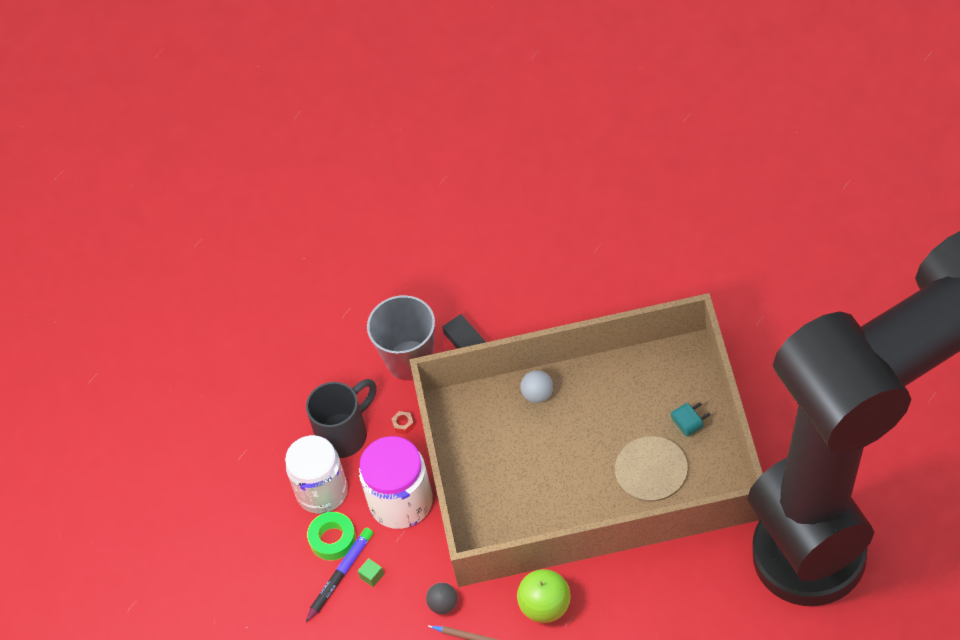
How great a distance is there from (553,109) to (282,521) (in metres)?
0.73

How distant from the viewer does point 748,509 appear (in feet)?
9.82

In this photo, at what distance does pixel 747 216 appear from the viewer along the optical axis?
3272 mm

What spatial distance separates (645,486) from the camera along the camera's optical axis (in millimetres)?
3058

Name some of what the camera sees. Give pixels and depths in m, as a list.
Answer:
- charger [688,419]: 3.084 m
- cup [402,333]: 3.205 m

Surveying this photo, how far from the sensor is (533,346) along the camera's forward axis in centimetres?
313.4

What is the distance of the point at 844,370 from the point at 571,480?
56.3cm

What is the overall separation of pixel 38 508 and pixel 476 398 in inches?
23.31

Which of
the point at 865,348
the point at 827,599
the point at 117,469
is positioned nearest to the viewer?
the point at 865,348

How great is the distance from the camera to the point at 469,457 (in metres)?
3.11

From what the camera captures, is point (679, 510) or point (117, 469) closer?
point (679, 510)

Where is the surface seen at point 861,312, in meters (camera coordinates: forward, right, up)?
(3.171, 0.504, 0.010)

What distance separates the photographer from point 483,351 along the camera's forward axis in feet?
10.24

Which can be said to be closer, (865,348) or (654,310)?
(865,348)

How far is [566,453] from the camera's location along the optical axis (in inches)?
122.08

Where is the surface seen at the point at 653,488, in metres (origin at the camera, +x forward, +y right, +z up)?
(3.055, 0.221, -0.215)

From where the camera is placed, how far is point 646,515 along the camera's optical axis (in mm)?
2959

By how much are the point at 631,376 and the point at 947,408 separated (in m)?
0.41
